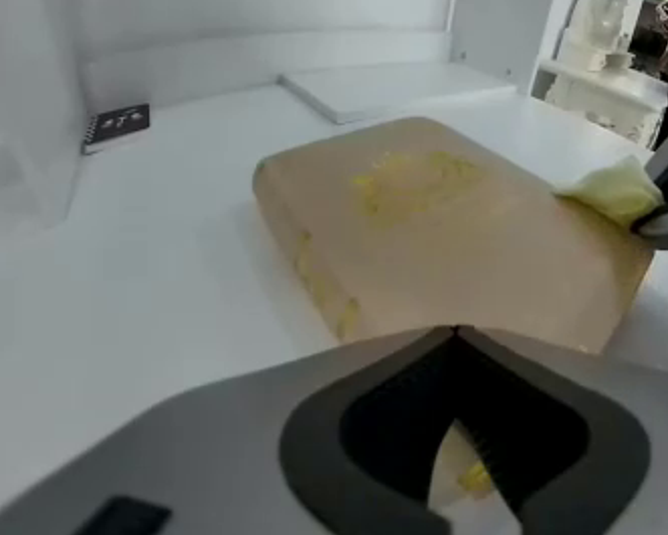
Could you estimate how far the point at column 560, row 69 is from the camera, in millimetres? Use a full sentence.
Along the camera's viewing axis, the point at column 560, row 69 is 684 mm out.
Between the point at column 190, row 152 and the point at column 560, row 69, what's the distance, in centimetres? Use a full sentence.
The estimated distance from the point at column 560, row 69 to the point at column 190, row 152 is 110.8 cm.
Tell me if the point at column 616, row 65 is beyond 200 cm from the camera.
nope
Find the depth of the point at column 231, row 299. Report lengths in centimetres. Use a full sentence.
The point at column 231, row 299 has a depth from the camera of 19.9 cm.
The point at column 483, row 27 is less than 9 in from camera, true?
nope
